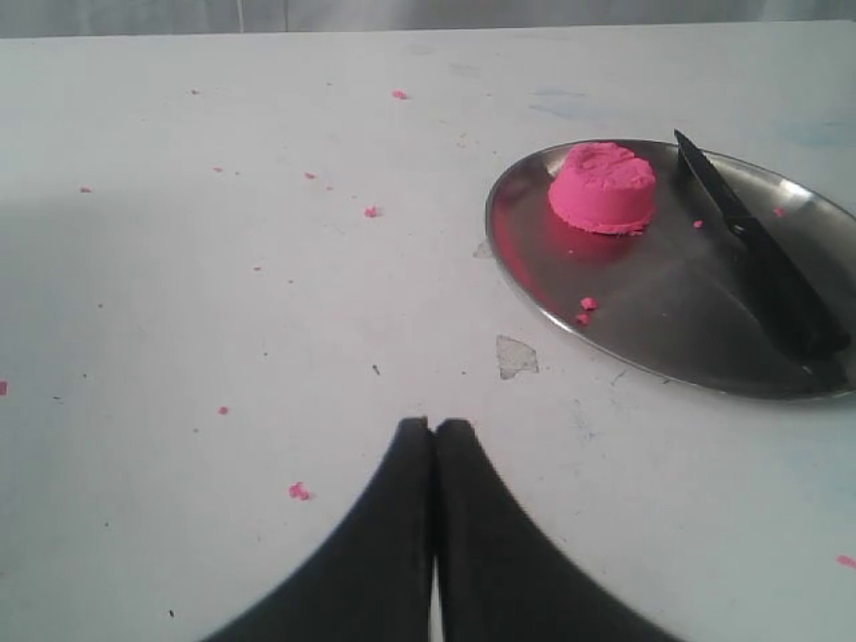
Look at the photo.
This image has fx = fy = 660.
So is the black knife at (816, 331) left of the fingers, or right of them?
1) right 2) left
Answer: 1)
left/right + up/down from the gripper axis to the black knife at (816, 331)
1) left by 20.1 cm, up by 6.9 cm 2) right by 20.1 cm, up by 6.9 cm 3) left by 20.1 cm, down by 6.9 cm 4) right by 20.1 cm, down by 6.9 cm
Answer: 4)
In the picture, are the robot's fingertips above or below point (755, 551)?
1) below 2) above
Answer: 2)
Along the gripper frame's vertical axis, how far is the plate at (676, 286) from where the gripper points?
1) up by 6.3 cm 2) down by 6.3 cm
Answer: 2)
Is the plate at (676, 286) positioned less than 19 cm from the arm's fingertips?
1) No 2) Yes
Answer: 1)
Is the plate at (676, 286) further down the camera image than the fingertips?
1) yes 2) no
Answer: 2)
